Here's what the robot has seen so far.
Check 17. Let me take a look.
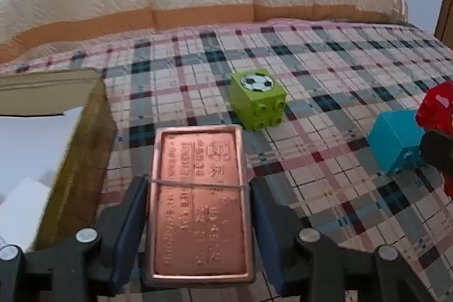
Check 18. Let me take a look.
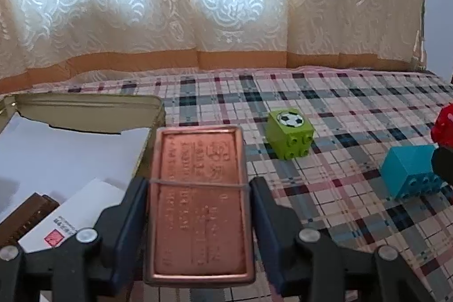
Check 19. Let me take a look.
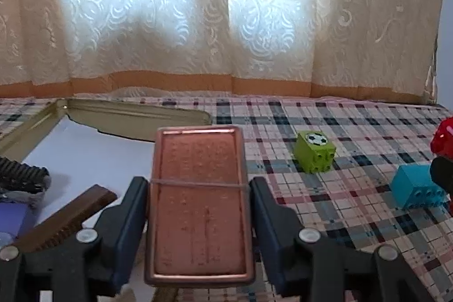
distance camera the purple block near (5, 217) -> Along the camera's viewing axis, the purple block near (5, 217) is 16.3 cm out.
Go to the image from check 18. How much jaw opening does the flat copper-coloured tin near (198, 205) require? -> The real width of the flat copper-coloured tin near (198, 205) is roughly 4.0 cm.
